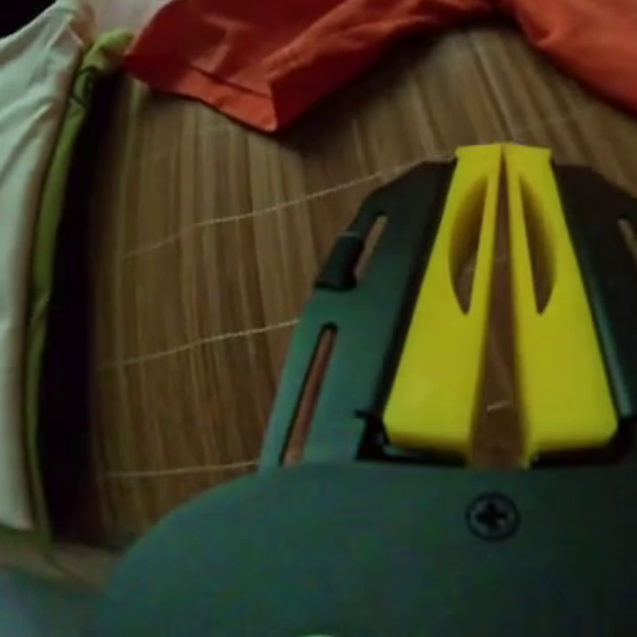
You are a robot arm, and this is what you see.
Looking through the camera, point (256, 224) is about 37.1cm away.
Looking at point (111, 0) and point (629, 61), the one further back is point (111, 0).
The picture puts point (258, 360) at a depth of 35.0cm.
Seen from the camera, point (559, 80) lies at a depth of 28.7cm.
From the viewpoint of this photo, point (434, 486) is 6.0cm away.
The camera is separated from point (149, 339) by 39.6cm.
